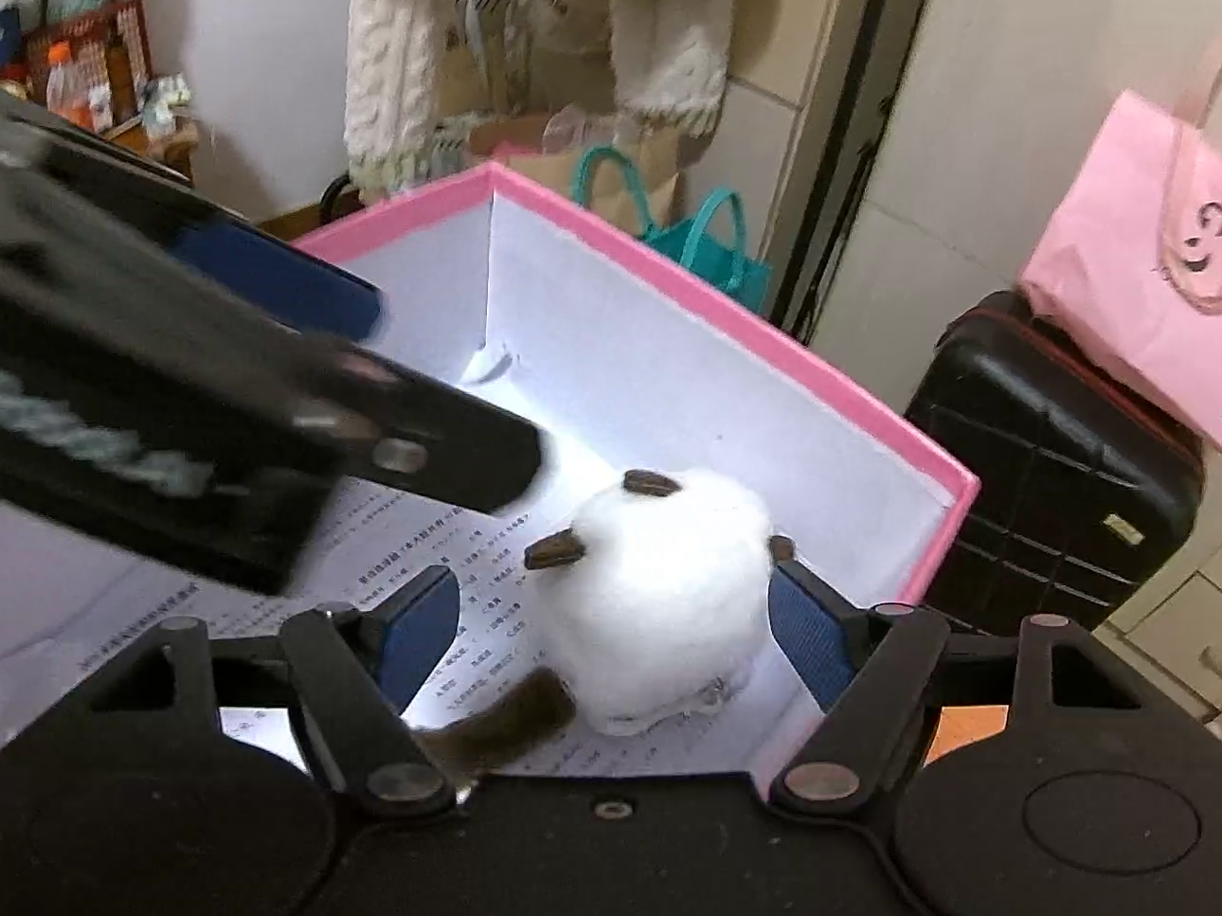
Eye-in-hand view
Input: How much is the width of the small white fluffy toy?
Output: 7.4 centimeters
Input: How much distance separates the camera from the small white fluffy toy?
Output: 19.7 centimeters
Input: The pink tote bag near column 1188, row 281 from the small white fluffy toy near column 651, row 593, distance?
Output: 67.3 centimeters
